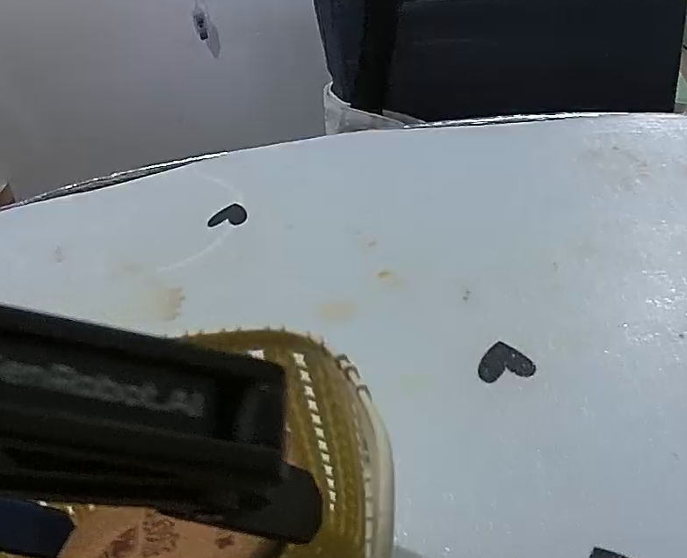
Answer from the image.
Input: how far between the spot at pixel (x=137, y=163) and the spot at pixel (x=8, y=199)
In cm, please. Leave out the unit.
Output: 29.1
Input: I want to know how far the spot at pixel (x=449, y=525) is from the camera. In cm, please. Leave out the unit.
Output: 23.9
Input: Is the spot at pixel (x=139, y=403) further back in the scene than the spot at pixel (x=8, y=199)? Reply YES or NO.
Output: NO
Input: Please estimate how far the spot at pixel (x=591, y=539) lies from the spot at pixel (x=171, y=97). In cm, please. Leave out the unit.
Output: 106.5
